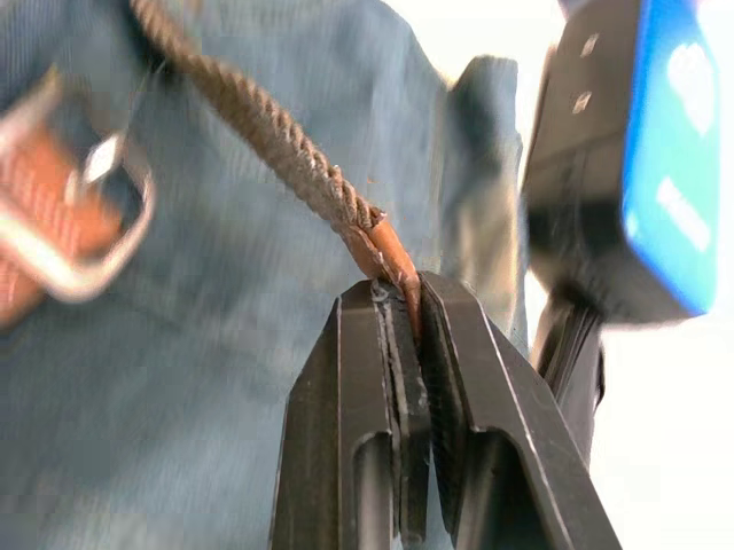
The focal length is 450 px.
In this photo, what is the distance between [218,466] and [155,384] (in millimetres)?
36

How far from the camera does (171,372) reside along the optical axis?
0.140 m

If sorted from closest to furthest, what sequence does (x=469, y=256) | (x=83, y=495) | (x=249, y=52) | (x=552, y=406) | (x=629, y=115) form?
(x=552, y=406), (x=83, y=495), (x=249, y=52), (x=469, y=256), (x=629, y=115)

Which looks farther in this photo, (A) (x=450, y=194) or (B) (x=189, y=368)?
(A) (x=450, y=194)

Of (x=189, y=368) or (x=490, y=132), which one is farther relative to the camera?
(x=490, y=132)

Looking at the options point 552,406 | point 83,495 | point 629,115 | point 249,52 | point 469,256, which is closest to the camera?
point 552,406

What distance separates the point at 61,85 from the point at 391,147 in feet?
0.476

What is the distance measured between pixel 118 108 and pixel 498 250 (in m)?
0.196

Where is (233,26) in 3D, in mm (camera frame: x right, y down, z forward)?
(-51, -93, 171)

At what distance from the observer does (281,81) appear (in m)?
0.187

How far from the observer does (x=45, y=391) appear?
116 mm

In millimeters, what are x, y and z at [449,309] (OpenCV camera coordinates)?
(13, 6, 72)

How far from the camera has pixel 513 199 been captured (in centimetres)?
25.6

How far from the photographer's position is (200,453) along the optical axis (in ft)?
0.471

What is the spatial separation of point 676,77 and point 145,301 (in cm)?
45.6

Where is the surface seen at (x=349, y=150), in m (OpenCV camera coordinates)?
(-0.008, -0.054, 0.204)

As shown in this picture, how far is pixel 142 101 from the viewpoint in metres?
0.140

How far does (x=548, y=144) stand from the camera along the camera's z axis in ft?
1.290

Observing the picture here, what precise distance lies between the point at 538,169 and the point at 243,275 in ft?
1.024

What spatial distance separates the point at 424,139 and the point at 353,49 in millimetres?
70

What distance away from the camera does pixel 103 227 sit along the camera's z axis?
12.5 centimetres

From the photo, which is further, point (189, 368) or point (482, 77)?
point (482, 77)

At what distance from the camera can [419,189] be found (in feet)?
0.827
